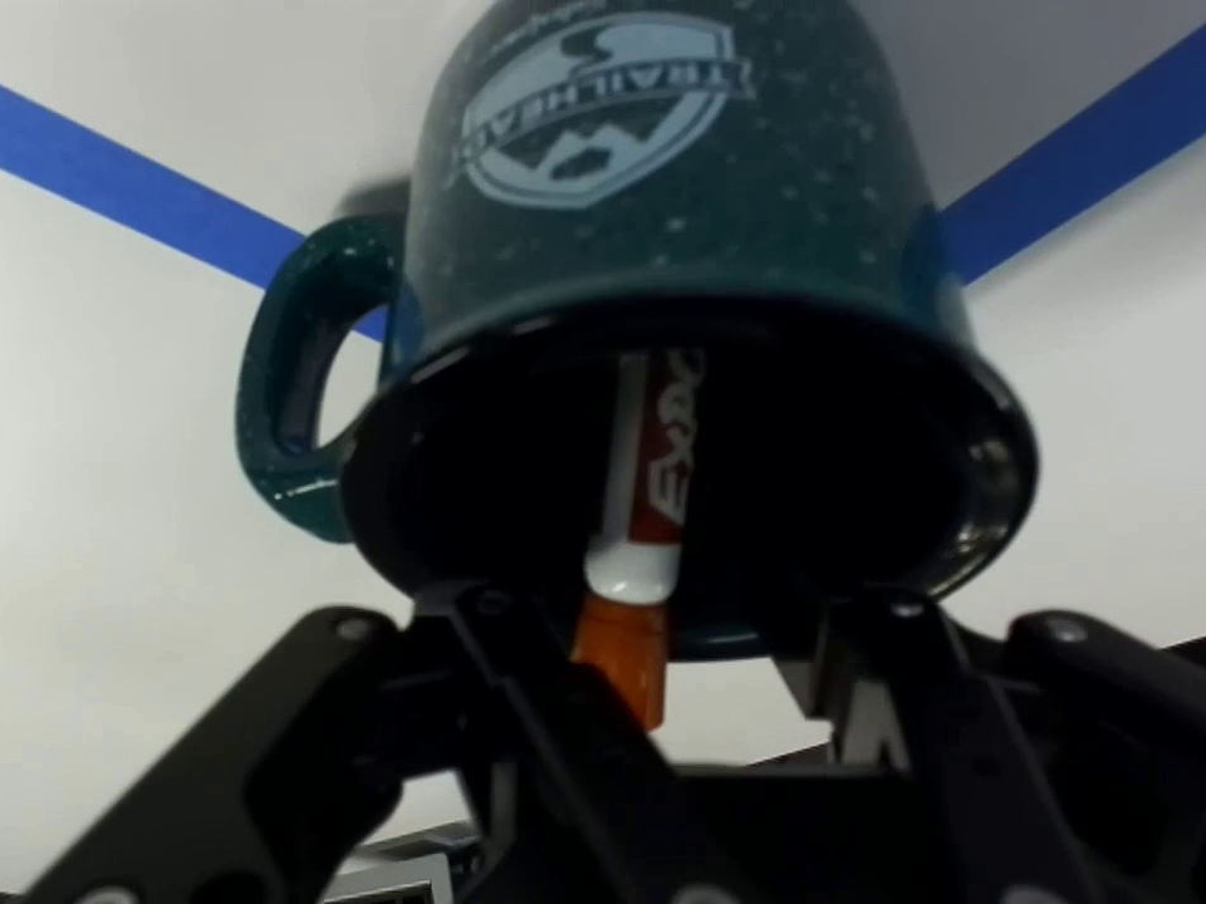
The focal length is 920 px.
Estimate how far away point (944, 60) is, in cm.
17.8
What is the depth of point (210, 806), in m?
0.088
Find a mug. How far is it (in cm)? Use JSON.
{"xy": [668, 190], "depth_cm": 11.5}
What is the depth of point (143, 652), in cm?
47.1
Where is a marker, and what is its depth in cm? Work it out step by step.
Position in the image: (635, 550)
Opposite edges: (599, 530), (681, 540)
Apparent size = √((681 - 599)² + (540 - 530)²) = 83 px
Physical size ≈ 1.4 cm
Depth = focal length × physical size / apparent size = 920 × 1.4 / 83 = 15.5 cm
